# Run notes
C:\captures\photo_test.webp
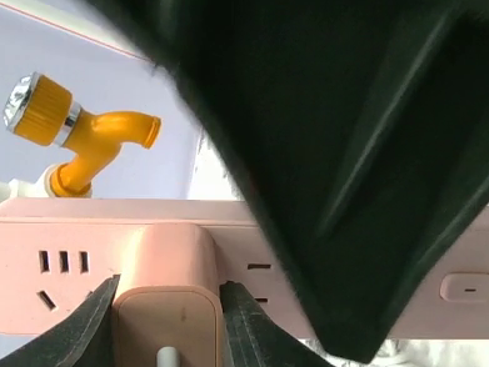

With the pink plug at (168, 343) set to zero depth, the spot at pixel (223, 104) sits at -2.3 cm.
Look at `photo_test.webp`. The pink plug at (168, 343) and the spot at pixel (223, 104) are 5.9 cm apart.
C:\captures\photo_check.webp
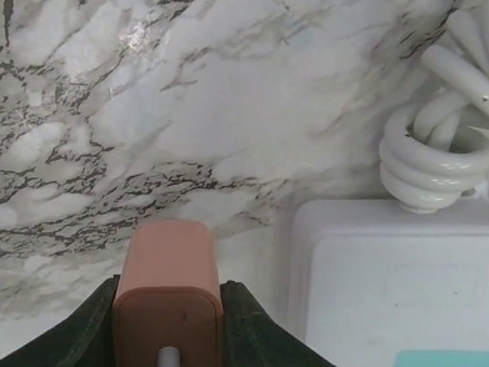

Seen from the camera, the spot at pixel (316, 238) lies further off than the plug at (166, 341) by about 3.7 cm.
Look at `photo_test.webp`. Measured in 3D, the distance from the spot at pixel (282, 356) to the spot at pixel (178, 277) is 3.8 cm.
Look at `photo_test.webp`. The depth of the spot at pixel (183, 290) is 11.2 cm.
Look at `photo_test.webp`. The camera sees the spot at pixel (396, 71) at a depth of 8.9 cm.
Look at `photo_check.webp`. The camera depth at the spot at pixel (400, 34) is 16.3 cm.
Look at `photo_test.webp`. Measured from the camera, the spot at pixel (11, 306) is 15.2 cm away.
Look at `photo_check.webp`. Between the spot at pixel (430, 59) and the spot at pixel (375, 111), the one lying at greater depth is the spot at pixel (375, 111).
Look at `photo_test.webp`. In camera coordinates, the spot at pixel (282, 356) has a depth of 8.6 cm.
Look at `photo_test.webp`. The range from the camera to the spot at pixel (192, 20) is 7.8 cm.
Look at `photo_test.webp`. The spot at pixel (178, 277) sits 11.5 cm from the camera.
